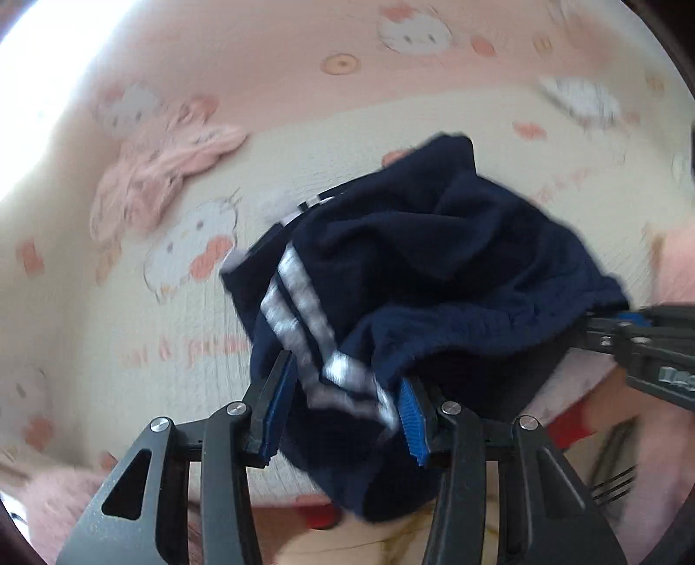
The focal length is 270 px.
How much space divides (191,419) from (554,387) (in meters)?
0.226

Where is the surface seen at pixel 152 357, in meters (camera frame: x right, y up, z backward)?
(-0.149, -0.052, -0.165)

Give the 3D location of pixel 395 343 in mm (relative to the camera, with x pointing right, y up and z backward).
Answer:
(19, -20, -99)

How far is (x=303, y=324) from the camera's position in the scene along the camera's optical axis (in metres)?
0.121

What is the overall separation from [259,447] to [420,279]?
104mm

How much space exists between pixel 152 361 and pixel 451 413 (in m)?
0.205

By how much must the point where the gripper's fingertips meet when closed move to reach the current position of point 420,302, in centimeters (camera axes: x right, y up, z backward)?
(3.8, 2.9, -0.1)

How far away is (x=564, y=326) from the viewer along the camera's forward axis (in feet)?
0.318

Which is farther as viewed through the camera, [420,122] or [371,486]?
[420,122]

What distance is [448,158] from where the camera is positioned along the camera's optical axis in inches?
6.21

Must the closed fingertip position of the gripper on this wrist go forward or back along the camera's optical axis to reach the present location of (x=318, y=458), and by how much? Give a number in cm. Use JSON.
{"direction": "back", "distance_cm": 3.2}

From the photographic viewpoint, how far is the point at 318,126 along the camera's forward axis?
0.266 meters

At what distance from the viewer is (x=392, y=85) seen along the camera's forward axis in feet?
0.985

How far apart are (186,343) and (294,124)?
271mm

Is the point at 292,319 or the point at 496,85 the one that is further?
the point at 496,85

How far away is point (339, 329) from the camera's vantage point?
11.9 centimetres

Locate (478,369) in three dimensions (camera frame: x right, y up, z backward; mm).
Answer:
(58, -34, -103)

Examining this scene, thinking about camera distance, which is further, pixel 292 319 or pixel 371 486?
pixel 292 319

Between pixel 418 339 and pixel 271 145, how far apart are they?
26.9 centimetres

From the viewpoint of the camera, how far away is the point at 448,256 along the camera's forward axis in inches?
5.13

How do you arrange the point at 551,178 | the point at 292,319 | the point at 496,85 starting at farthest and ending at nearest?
1. the point at 496,85
2. the point at 551,178
3. the point at 292,319

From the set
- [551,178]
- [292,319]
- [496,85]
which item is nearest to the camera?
[292,319]

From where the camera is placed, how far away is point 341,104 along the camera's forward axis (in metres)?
0.286

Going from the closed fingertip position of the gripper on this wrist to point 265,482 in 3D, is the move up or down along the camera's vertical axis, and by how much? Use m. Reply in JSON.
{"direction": "down", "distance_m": 0.076}

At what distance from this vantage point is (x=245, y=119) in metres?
0.306

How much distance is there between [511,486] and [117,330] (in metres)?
0.297

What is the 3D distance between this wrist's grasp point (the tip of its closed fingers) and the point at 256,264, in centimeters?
8.0
